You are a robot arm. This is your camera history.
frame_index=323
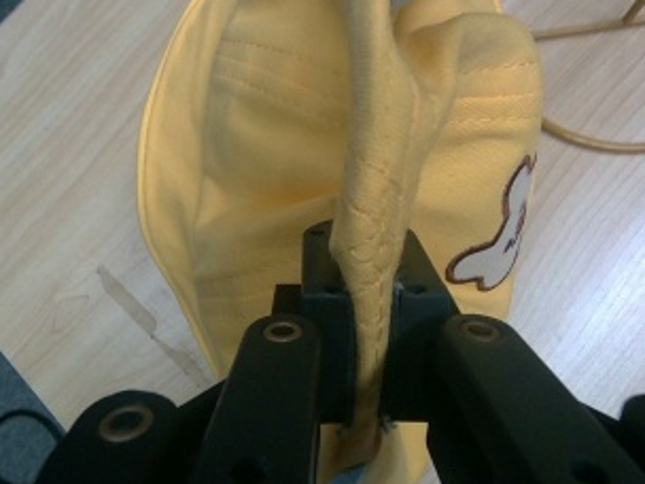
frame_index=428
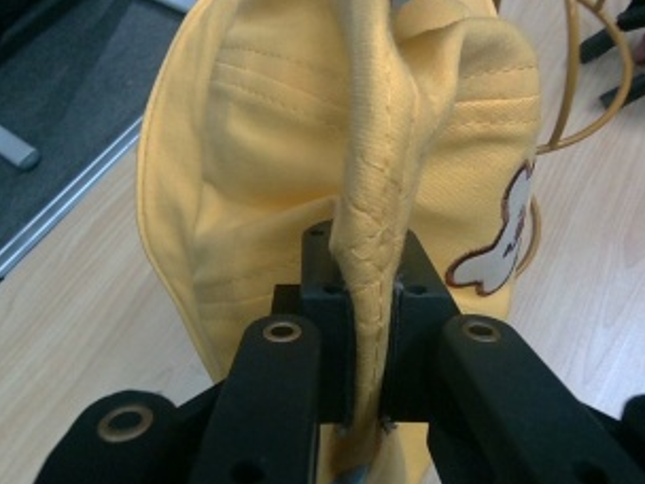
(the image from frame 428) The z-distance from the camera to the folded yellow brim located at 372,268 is 82 mm.
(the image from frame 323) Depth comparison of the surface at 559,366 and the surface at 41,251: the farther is the surface at 41,251.
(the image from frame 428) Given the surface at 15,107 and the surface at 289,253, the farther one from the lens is the surface at 15,107.
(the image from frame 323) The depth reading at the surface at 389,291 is 83 mm.
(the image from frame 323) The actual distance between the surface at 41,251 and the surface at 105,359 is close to 85 mm.
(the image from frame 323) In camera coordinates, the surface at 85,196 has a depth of 299 mm.
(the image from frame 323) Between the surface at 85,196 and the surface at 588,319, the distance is 312 mm.
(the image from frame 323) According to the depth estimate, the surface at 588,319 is 250 mm from the camera.
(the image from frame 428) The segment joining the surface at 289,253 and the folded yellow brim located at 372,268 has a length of 57 mm.
